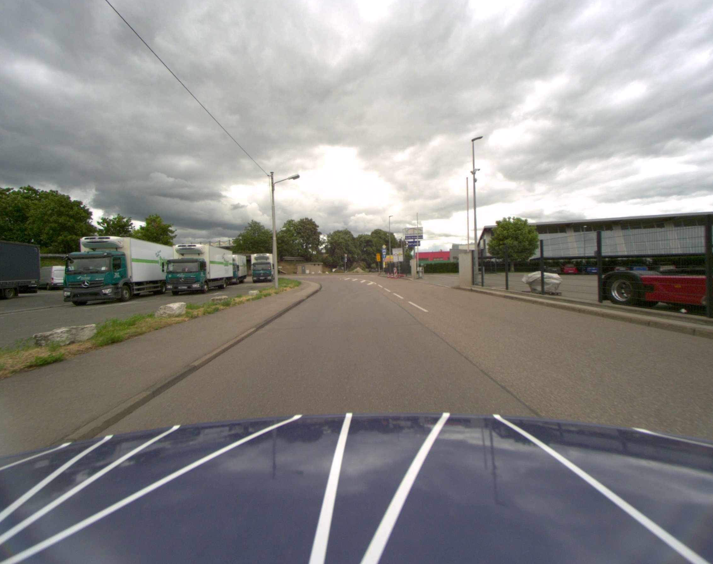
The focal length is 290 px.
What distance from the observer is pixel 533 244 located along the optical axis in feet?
142

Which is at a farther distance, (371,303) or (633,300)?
(371,303)

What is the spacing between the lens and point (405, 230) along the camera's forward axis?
6424 cm

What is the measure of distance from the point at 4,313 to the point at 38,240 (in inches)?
1878

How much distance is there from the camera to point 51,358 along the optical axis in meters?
4.93

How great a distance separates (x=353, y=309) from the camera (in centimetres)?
1161

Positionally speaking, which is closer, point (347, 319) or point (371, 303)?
point (347, 319)

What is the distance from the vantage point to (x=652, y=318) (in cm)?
693

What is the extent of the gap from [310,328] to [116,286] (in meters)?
14.9

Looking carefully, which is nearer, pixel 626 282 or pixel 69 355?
pixel 69 355

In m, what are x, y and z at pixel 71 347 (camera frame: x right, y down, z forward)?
(-5.61, 1.29, 5.61)

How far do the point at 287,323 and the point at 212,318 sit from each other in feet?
8.16

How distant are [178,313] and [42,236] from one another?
5991cm

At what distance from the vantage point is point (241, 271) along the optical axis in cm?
3377

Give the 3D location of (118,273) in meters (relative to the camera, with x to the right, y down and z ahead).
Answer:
(-13.85, -0.52, 16.48)

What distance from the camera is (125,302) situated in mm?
16846

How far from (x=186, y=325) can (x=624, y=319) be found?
11.6 meters

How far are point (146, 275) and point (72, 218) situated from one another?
36.2m

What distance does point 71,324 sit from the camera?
385 inches

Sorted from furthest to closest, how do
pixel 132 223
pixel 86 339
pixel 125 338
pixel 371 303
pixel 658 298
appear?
pixel 132 223 > pixel 371 303 > pixel 658 298 > pixel 125 338 > pixel 86 339

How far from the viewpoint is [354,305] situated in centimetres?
1331

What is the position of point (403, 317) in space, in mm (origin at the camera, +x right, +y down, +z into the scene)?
(1533, 1137, 9373)

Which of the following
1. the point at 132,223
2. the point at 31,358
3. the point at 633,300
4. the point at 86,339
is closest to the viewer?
the point at 31,358
